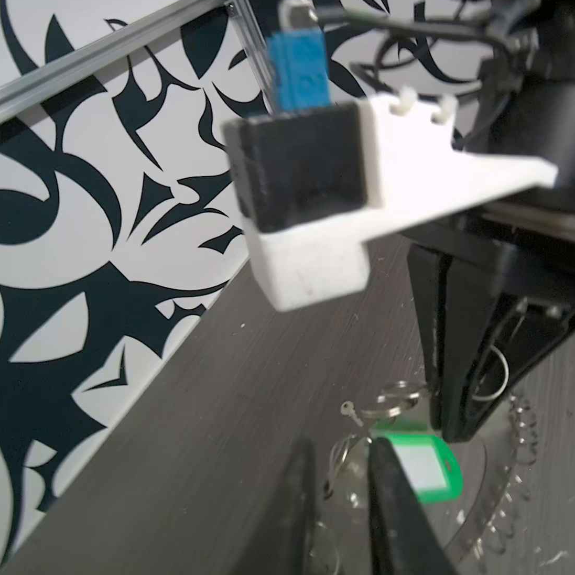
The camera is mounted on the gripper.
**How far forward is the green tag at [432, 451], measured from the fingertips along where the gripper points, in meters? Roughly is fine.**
0.04 meters

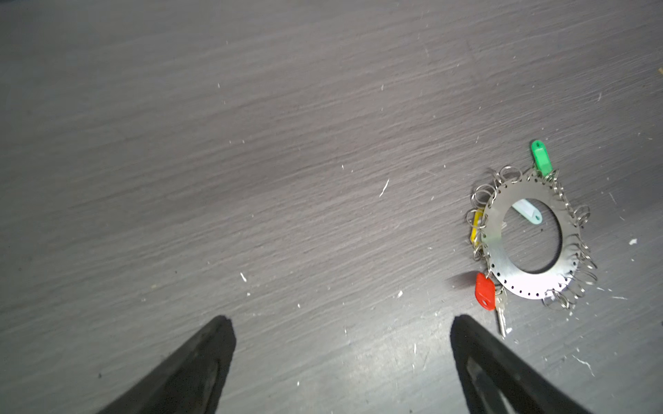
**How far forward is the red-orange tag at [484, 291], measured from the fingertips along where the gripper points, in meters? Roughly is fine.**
0.12 meters

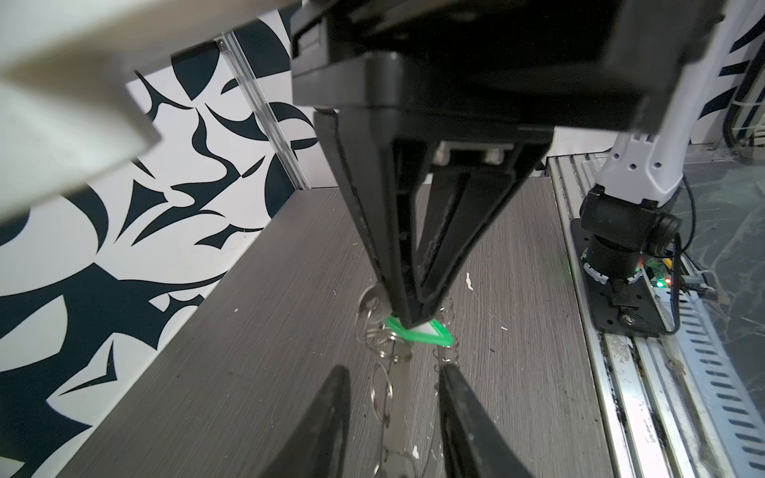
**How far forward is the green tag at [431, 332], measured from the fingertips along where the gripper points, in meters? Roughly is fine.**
0.03 meters

